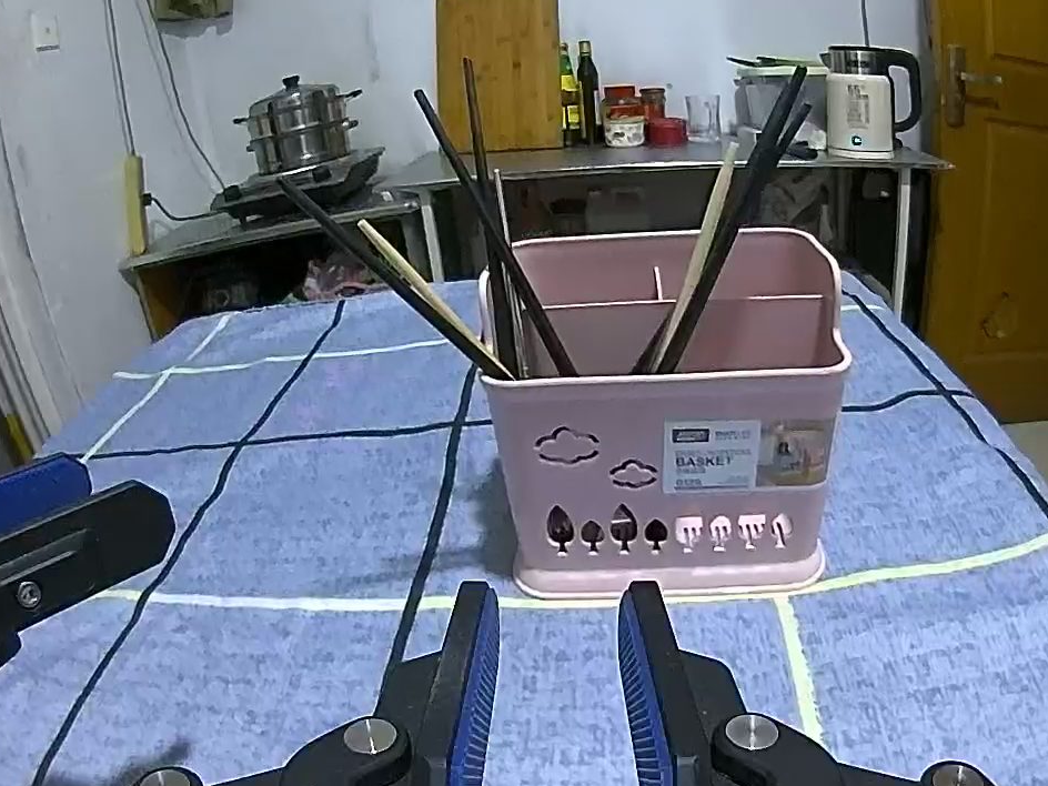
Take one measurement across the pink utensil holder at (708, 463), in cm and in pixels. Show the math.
Actual size ≈ 16.8 cm
Edge pixels: (661, 233), (674, 590)
Size in the image = √((674 − 661)² + (590 − 233)²) = 357 px
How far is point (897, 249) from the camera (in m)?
1.30
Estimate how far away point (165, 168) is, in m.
1.45
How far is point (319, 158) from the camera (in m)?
1.38
